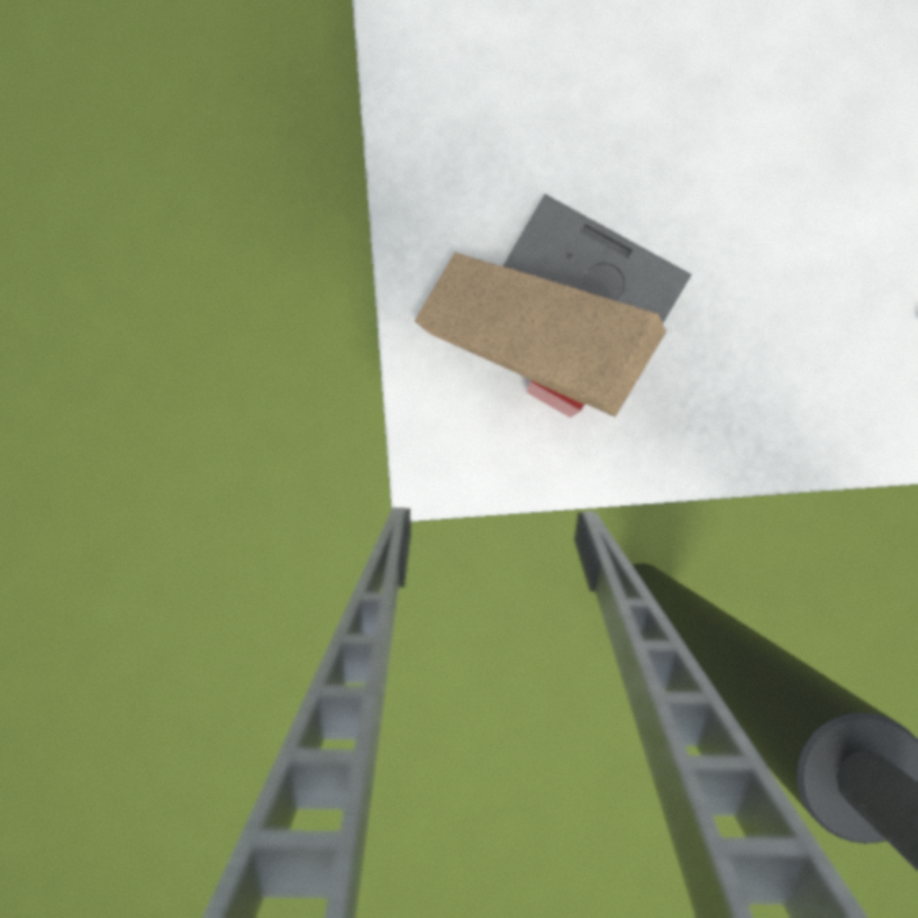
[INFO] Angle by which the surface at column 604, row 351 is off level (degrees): 34 degrees
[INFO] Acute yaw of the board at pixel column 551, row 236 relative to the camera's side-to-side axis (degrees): 30 degrees
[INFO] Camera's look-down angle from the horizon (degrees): 86 degrees
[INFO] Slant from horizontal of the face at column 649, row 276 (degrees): 0 degrees
